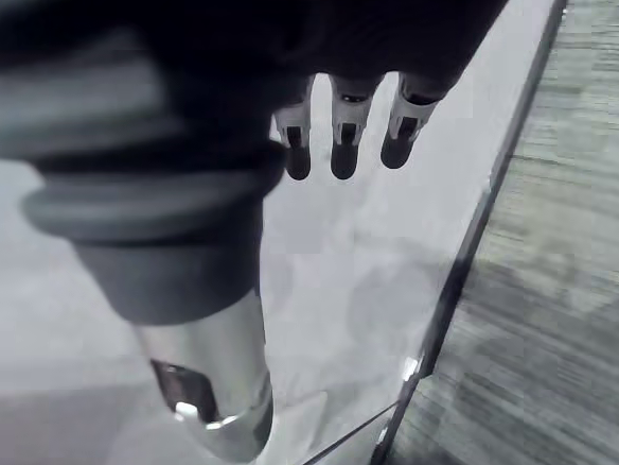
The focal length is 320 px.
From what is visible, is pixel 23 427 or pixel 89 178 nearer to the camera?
pixel 89 178

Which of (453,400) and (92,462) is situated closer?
(92,462)

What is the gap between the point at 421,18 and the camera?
6.0cm

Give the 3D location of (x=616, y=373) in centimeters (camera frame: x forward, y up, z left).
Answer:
(45.1, -20.7, -45.3)

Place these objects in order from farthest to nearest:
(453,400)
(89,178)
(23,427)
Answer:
(453,400), (23,427), (89,178)

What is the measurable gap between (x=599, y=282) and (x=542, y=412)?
226mm

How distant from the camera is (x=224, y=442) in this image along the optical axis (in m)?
0.071

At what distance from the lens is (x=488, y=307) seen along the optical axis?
57.8cm

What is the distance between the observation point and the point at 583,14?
0.549 m

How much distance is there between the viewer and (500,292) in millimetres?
570

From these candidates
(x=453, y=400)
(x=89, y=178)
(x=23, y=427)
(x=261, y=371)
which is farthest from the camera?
(x=453, y=400)

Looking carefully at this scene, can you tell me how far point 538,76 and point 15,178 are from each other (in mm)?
743

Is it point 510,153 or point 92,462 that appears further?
point 510,153

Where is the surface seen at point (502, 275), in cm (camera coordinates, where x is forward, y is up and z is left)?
(57.2, -7.8, -35.0)

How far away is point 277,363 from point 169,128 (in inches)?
11.43

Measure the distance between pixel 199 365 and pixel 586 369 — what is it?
63.9cm

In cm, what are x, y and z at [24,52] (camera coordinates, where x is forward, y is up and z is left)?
(4.0, 2.2, 3.5)

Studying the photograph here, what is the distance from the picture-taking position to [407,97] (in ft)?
0.419

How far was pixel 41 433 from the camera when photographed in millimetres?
155

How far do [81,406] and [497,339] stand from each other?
0.612 meters

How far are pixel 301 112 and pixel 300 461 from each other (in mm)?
431

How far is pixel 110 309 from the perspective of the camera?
16.6 centimetres

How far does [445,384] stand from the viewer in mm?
600
